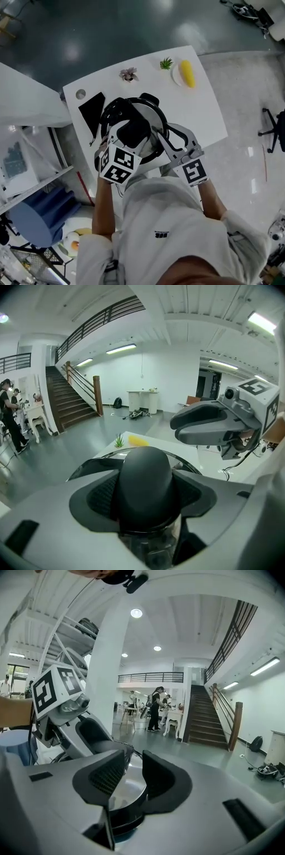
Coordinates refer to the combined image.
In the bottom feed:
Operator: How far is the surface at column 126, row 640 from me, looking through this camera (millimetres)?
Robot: Around 5203 mm
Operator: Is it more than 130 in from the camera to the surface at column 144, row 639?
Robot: Yep
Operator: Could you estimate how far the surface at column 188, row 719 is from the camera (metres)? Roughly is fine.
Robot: Around 2.13 m
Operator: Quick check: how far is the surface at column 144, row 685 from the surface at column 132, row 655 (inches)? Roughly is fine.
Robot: Around 122 in
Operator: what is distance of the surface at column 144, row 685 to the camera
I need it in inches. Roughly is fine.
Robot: Around 263 in
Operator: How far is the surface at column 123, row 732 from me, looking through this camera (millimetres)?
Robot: Around 2531 mm
